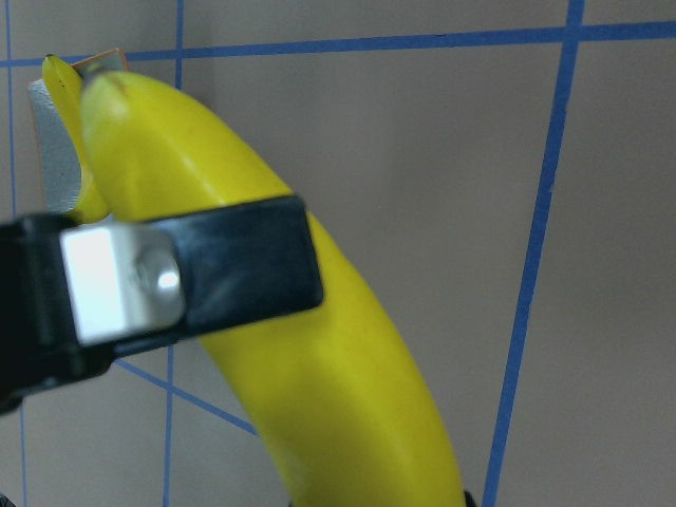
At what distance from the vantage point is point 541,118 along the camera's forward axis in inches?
13.42

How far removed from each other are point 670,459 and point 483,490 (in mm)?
140

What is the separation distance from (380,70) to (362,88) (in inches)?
0.84

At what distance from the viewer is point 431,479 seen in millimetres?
103

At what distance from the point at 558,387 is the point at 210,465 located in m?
0.425

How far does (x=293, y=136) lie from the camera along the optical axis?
0.463 metres

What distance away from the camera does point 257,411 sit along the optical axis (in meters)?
0.111

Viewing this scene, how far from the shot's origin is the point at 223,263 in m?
0.088

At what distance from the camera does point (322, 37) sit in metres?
0.432

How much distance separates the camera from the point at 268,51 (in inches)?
18.41

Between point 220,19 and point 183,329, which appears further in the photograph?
point 220,19

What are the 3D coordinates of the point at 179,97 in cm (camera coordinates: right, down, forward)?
(-3.9, -3.8, 11.9)

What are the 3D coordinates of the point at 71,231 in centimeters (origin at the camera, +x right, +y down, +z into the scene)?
(-4.2, -0.3, 7.7)

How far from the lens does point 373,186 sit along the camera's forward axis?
422mm

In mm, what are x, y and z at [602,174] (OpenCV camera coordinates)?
(176, -51, 324)

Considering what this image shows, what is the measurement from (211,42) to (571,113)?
0.362 m

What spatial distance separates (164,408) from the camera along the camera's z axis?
628 millimetres

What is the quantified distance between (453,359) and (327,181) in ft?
0.627

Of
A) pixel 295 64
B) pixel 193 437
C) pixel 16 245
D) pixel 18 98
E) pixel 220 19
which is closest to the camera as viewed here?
pixel 16 245

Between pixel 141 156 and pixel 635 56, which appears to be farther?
pixel 635 56

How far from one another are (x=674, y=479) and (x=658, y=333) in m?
0.099

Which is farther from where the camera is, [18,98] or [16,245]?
[18,98]

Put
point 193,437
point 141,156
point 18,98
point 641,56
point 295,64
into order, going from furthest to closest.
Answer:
point 18,98 > point 193,437 > point 295,64 > point 641,56 > point 141,156
